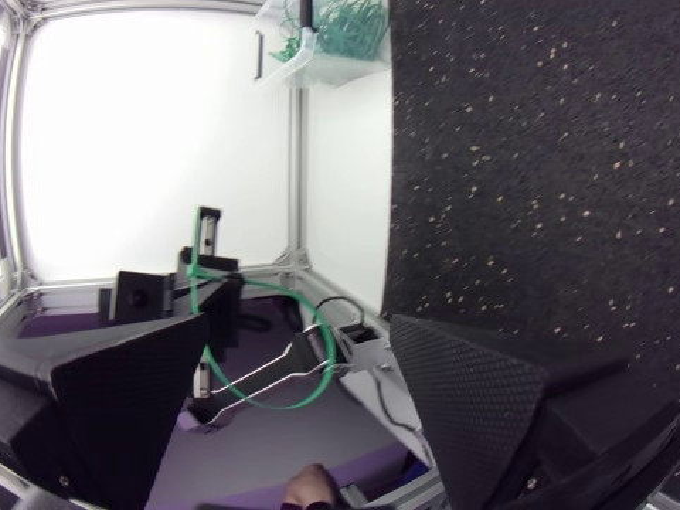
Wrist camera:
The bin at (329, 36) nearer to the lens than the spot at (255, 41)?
Yes.
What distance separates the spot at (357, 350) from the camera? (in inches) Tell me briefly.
Roughly 19.7 inches from the viewpoint.
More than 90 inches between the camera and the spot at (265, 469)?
No.
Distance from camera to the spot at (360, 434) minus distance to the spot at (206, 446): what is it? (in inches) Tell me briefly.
Around 9.2 inches deeper.
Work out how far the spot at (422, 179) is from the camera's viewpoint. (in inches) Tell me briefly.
Looks like 17.3 inches.
